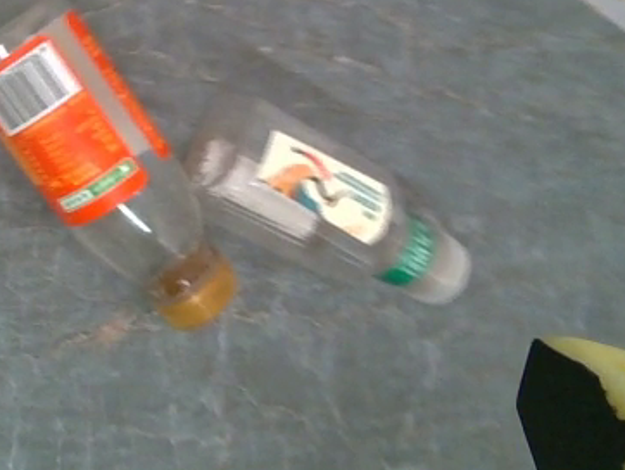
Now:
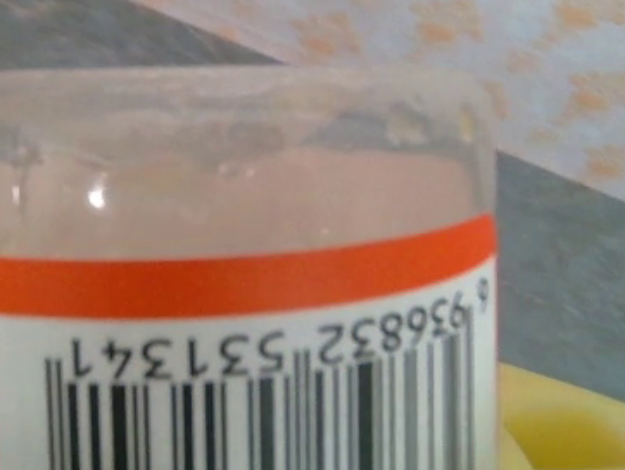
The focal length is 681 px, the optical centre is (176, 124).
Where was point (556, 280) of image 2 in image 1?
[476, 74]
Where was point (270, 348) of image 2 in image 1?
moved
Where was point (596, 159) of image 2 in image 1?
out of view
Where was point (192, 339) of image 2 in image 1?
moved
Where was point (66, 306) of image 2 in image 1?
moved
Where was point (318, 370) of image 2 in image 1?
moved
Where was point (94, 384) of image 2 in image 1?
moved
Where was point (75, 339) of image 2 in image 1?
moved
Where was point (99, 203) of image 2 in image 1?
moved
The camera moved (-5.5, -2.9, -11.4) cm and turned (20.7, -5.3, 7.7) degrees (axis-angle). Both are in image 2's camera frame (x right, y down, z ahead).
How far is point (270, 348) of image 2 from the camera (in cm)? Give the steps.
Same point in image 1: it moved, so can't triangulate
Depth ≈ 4.6 cm
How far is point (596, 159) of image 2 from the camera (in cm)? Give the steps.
Same point in image 1: out of view, so can't triangulate
Depth ≈ 59.3 cm
